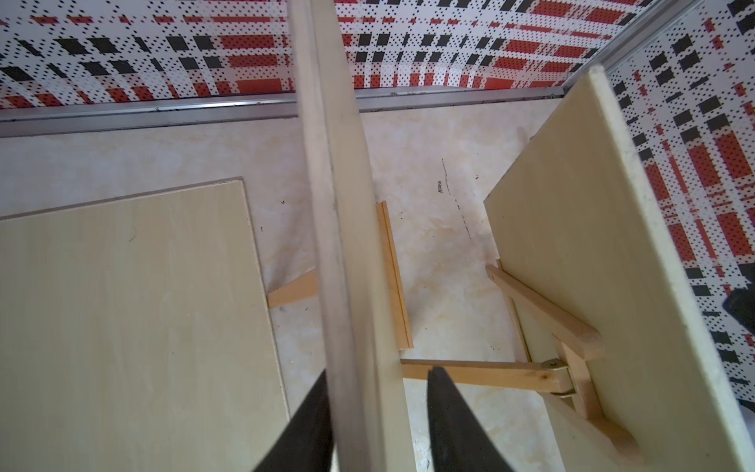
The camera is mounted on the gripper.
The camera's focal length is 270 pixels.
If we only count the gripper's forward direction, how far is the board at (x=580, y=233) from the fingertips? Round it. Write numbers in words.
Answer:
Ten centimetres
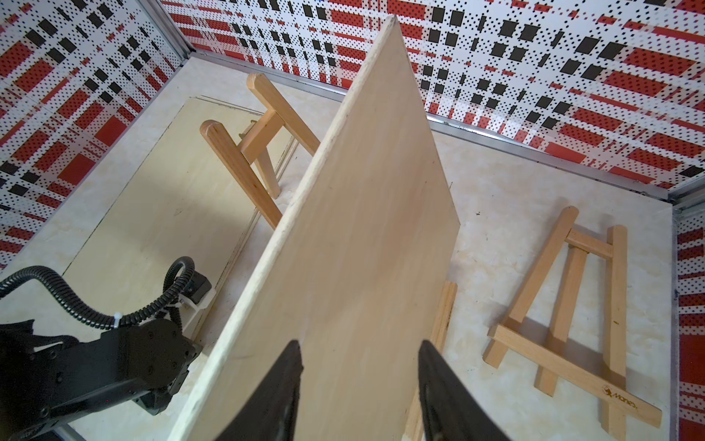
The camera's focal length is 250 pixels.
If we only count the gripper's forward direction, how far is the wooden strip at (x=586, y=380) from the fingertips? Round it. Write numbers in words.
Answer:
Thirteen centimetres
